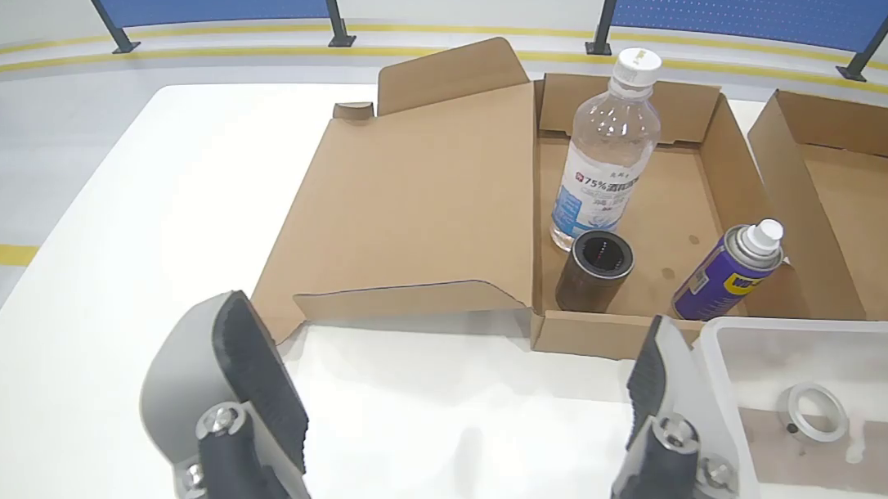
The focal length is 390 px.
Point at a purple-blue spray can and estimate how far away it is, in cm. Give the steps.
Location: (723, 275)
Endpoints: (710, 251), (748, 294)
Apparent span = √((748 - 710)² + (294 - 251)²) = 57 px
Actual span ≈ 4.4 cm
Depth = focal length × actual span / apparent span = 390 × 4.4 / 57 = 30.1 cm
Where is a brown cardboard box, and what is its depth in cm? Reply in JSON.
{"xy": [419, 193], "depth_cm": 40.2}
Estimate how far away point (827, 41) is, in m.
1.919
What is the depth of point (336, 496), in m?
0.294
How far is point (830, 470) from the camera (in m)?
0.288
